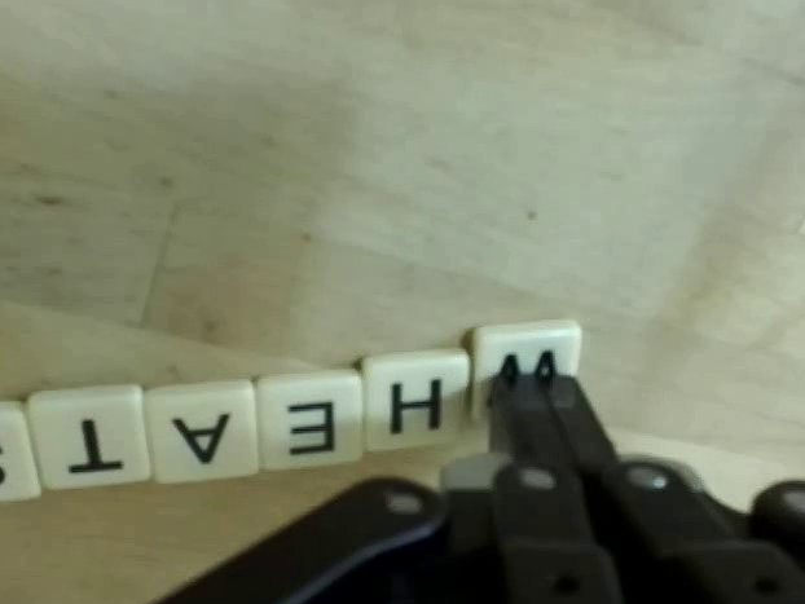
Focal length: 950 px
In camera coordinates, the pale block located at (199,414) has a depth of 162 millimeters.
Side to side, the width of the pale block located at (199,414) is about 19 millimeters.
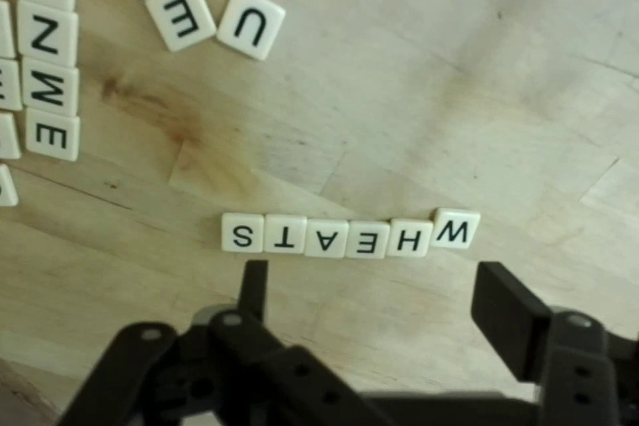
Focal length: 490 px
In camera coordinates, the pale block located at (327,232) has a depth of 217 millimeters.
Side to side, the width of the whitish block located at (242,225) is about 19 millimeters.
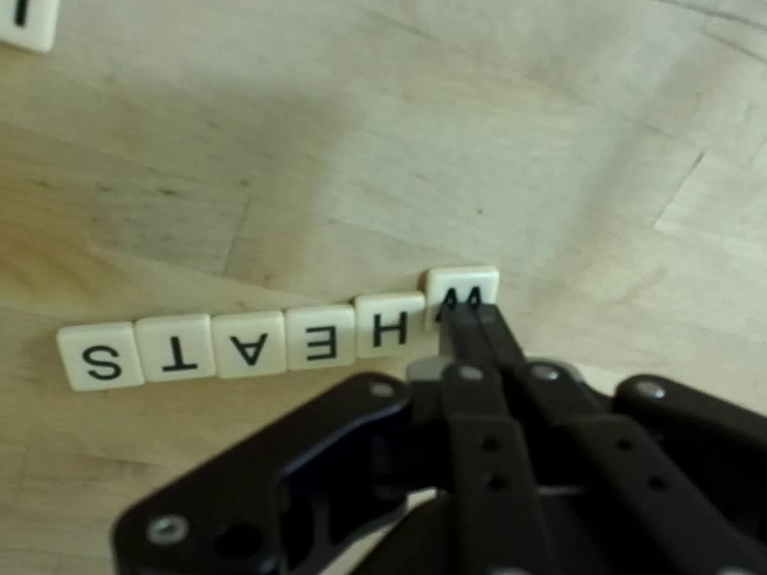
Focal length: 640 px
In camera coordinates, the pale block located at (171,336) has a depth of 162 millimeters.
